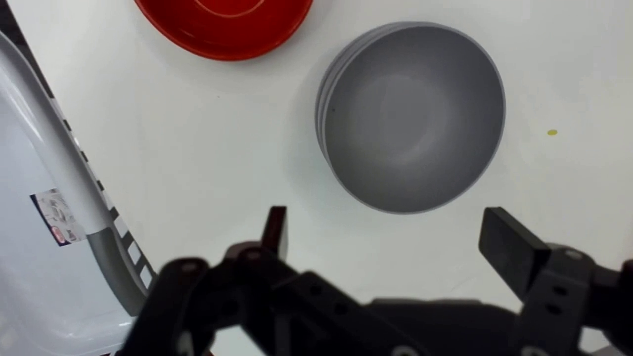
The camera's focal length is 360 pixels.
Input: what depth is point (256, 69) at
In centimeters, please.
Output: approximately 38.6 centimeters
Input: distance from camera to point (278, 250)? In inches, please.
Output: approximately 5.0 inches
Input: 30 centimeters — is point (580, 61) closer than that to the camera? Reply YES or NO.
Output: NO
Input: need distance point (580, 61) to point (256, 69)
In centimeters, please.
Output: approximately 38.6 centimeters
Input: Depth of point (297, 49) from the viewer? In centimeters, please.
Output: approximately 38.4 centimeters
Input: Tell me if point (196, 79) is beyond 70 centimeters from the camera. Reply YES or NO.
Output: NO
